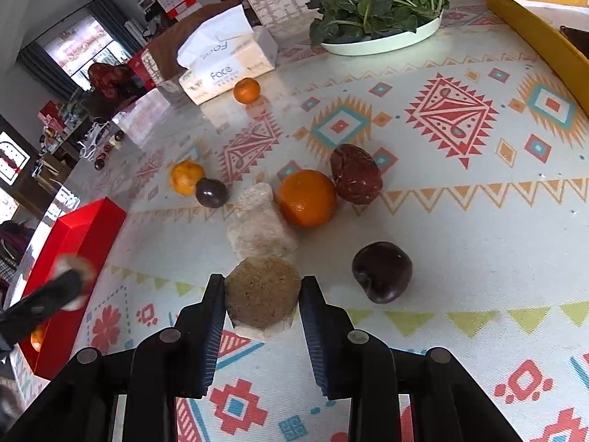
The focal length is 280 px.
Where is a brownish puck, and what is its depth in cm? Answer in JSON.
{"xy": [263, 291], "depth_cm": 11.0}
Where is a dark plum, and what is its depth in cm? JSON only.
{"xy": [383, 272], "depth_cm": 10.7}
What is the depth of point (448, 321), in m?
0.096
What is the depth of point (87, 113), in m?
3.047
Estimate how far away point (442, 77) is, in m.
0.181
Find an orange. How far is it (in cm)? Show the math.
Pixel: (307, 198)
Edges: (294, 172), (321, 225)
Size in the image = √((321 − 294)² + (225 − 172)²) = 59 px
Actual size ≈ 3.4 cm
Distance from the camera = focal length × actual size / size in the image = 280 × 3.4 / 59 = 16.1 cm
